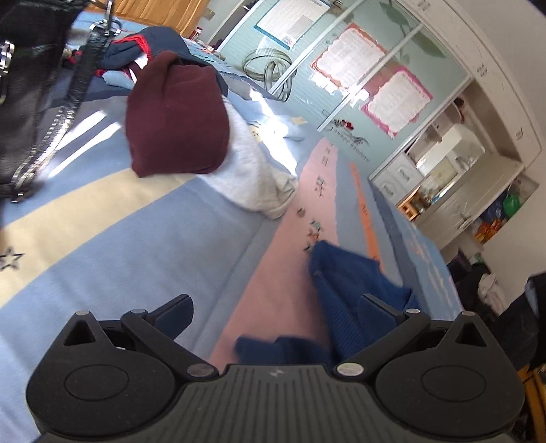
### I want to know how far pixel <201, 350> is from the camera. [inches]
Around 7.0in.

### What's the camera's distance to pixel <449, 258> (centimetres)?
Around 222.8cm.

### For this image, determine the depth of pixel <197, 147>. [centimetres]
Around 25.4cm.

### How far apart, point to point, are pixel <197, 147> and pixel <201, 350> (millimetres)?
Around 201mm.

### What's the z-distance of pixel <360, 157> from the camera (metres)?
Around 2.280m.

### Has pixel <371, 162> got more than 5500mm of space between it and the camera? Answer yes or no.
No.

